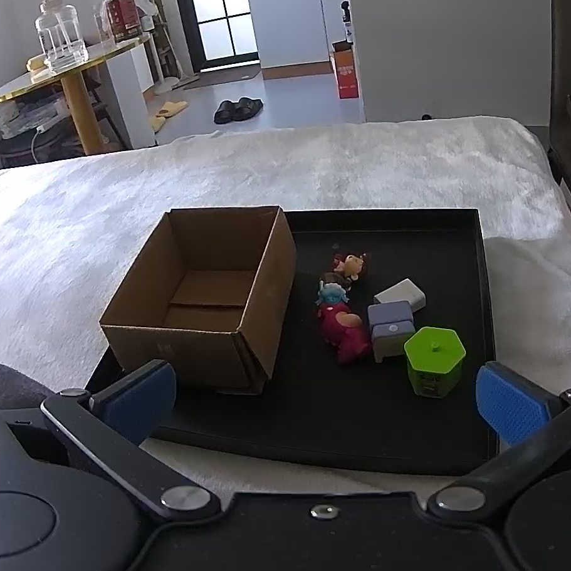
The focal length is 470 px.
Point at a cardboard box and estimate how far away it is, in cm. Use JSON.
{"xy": [202, 301], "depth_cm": 51.7}
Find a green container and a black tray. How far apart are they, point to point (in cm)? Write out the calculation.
Green container: pixel (435, 354), depth ≈ 37.6 cm
Black tray: pixel (355, 417), depth ≈ 38.4 cm
Difference in the image plane ≈ 8.7 cm
Depth difference = 38.4 − 37.6 = 0.8 cm
Distance = √(difference in the image plane² + depth difference²) = √(8.7² + 0.8²) = 8.7 cm
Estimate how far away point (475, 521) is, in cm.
5.1
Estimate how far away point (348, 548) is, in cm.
4.8
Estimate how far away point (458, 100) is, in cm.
167.3
